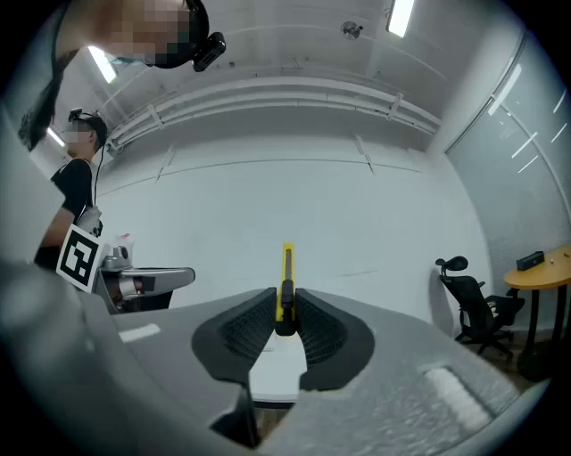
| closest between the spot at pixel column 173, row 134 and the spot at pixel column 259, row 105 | the spot at pixel column 259, row 105 |
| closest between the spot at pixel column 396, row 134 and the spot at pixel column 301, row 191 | the spot at pixel column 301, row 191 |
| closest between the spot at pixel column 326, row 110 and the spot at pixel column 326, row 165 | the spot at pixel column 326, row 165 |
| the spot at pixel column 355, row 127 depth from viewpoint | 1.47 m |
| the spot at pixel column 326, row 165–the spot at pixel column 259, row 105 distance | 1.00 m |
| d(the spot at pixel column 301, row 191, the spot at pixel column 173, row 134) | 1.99 m |
